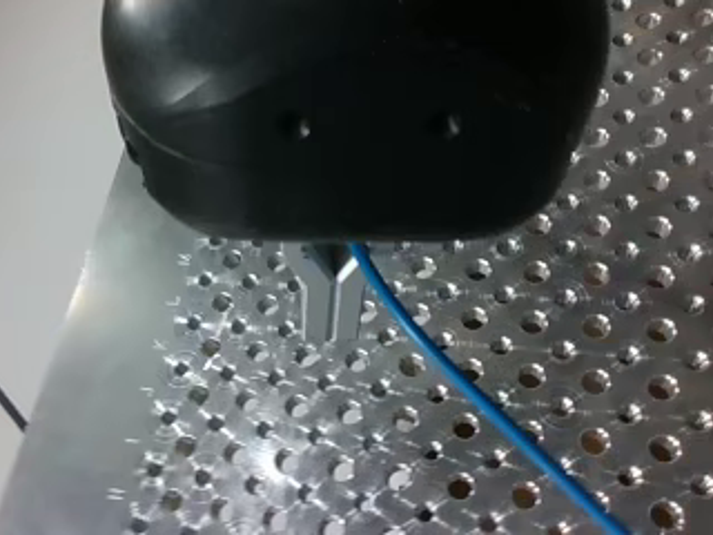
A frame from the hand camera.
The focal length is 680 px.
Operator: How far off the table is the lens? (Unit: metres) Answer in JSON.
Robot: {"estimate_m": 0.23}
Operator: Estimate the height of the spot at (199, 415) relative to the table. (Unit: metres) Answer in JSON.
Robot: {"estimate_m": 0.00}
